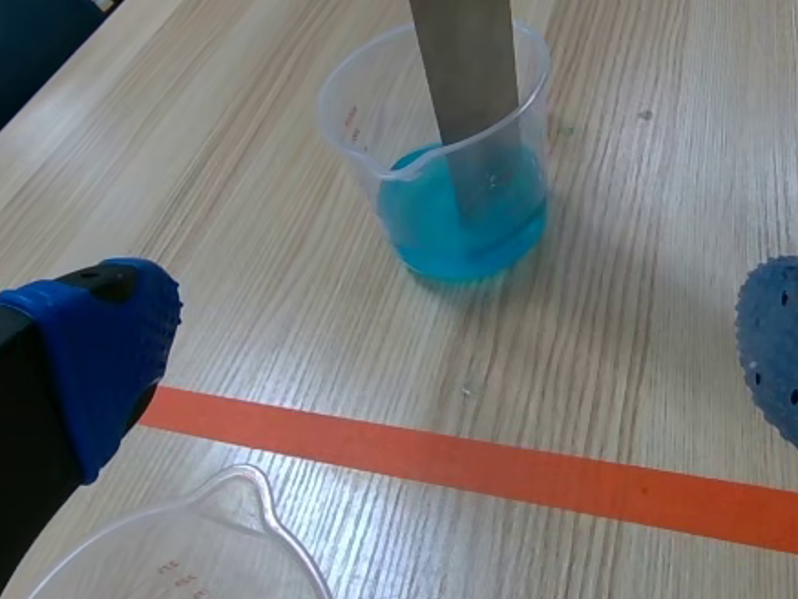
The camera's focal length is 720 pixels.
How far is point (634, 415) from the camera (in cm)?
25.9
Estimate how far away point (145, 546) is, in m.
0.19
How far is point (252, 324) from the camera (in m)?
0.34
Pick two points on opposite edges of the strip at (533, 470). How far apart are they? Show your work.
Actual span ≈ 1.8 cm
Opposite edges: (528, 500), (537, 452)
Span in the image = √((537 − 528)² + (500 − 452)²) = 49 px
